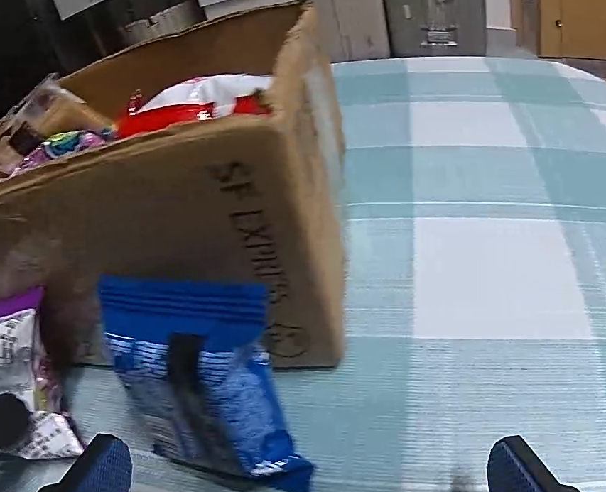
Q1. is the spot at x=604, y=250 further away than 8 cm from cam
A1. yes

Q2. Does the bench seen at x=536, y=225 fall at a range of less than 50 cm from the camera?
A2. yes

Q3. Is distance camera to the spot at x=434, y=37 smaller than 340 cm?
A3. yes

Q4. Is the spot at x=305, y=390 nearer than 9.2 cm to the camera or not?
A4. no

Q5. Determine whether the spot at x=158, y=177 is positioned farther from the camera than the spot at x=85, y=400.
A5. no

